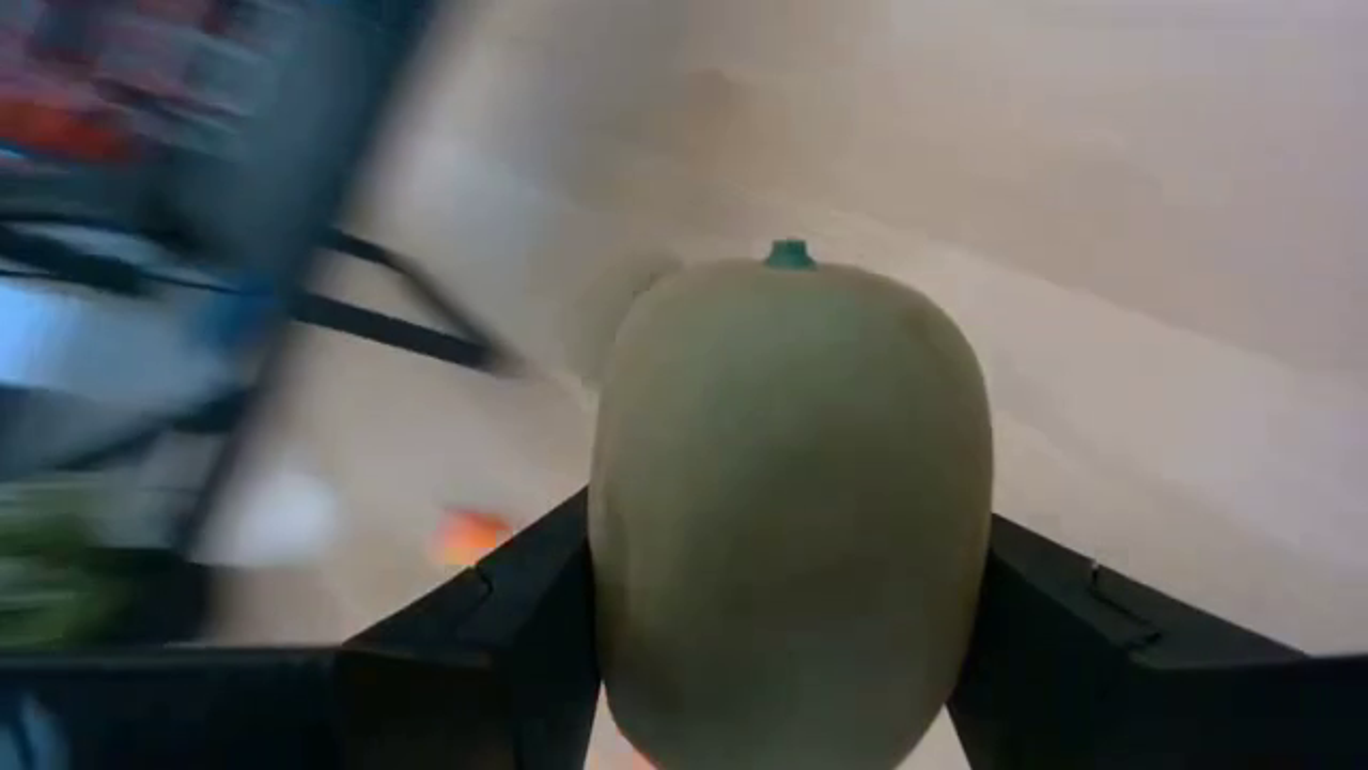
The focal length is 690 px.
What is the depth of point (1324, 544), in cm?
17.6
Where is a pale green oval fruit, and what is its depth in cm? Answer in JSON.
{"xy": [791, 488], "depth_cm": 6.9}
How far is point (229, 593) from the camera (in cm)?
61.5
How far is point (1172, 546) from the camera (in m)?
0.196
